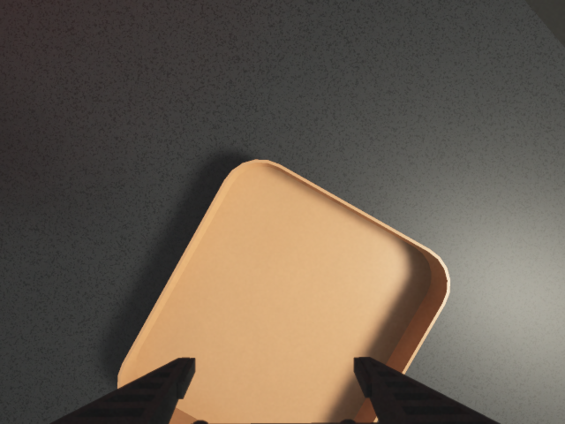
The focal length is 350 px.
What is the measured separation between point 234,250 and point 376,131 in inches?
7.26

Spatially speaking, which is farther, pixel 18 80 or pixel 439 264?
pixel 18 80

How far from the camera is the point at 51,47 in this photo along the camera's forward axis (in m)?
0.34

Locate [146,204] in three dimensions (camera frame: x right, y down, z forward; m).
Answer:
(-0.136, -0.008, 0.346)

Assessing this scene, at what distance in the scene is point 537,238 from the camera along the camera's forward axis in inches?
13.64

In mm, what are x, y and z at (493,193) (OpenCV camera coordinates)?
(210, -19, 345)

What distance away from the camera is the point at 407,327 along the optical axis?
346 mm

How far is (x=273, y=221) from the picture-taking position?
1.127 feet

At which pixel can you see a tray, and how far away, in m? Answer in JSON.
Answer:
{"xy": [288, 304], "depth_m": 0.346}

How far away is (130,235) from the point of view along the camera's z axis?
1.139ft

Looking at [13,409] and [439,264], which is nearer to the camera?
[439,264]

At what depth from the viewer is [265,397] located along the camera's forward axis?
349 millimetres

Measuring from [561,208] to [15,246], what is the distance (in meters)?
0.55

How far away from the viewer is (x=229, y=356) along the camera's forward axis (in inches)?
13.68

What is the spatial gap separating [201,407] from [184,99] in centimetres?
30.9

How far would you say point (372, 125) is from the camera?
0.34m

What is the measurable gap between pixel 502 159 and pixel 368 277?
178 mm
